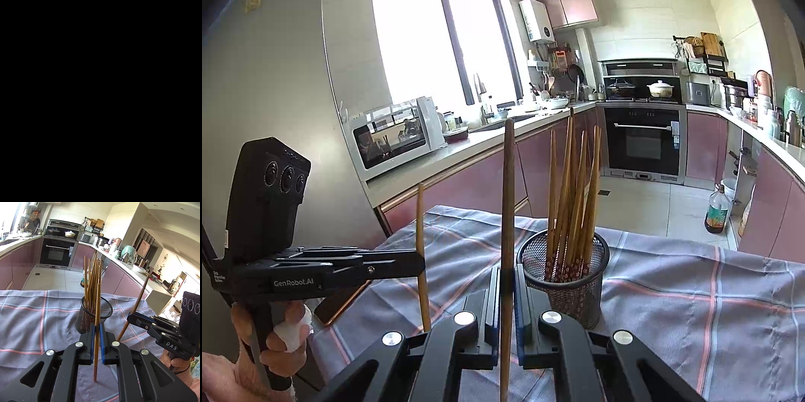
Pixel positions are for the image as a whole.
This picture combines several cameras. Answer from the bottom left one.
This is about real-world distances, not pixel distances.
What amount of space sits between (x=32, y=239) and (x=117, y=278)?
144.9 centimetres

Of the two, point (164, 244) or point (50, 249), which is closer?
point (50, 249)

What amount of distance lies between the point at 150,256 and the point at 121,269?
143.62 inches

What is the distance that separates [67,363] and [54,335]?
20.6cm

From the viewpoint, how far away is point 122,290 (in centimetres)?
109.2

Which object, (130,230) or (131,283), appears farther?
(130,230)

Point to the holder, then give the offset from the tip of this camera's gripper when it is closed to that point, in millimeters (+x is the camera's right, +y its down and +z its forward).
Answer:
[85,321], offset (-32, 16, 111)

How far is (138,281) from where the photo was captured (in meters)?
0.862

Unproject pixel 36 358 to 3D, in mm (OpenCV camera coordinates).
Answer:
(-149, 133, 155)

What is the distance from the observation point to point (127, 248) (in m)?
1.480

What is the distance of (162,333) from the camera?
0.116m

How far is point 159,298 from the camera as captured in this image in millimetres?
884

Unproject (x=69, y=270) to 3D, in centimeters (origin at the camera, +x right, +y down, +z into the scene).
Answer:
(-79.7, -83.1, 227.3)

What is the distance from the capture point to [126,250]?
4.939 ft

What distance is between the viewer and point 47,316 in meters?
0.260

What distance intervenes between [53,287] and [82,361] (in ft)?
5.599

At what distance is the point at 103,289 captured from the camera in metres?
1.479

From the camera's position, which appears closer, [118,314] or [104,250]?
[118,314]
